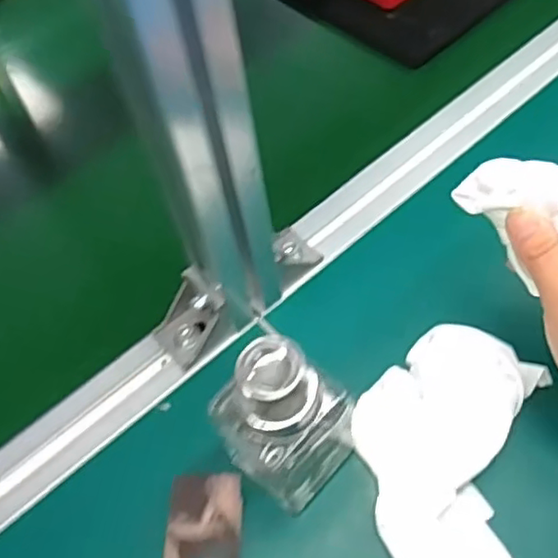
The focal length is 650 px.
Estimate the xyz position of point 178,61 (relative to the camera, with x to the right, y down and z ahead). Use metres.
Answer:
(-0.038, -0.083, 0.249)

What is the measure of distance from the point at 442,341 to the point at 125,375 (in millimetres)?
193

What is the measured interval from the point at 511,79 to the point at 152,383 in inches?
14.05

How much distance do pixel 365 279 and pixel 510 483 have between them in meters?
0.154

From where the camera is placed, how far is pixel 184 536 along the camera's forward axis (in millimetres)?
348

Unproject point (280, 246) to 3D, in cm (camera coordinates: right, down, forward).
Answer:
(0.2, -2.1, 43.6)

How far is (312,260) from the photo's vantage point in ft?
1.420

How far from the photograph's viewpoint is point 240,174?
312 mm

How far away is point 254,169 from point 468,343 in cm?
15.5

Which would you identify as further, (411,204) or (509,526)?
(411,204)

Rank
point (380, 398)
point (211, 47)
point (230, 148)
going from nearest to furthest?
point (211, 47) → point (230, 148) → point (380, 398)

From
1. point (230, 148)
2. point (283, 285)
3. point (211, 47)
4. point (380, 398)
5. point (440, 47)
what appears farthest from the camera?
point (440, 47)

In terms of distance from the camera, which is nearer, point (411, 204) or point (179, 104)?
point (179, 104)

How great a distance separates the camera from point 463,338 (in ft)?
1.198

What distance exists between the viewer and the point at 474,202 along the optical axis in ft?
1.133

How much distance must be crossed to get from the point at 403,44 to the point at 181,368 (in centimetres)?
32.5

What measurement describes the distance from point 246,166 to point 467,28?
331 millimetres

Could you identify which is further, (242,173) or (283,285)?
(283,285)

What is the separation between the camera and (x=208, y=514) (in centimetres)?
35.3

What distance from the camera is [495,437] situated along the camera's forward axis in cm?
33.7

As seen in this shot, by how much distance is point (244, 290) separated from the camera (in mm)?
387

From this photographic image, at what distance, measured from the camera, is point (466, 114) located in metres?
0.493

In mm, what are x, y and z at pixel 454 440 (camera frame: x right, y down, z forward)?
(93, 85, 343)
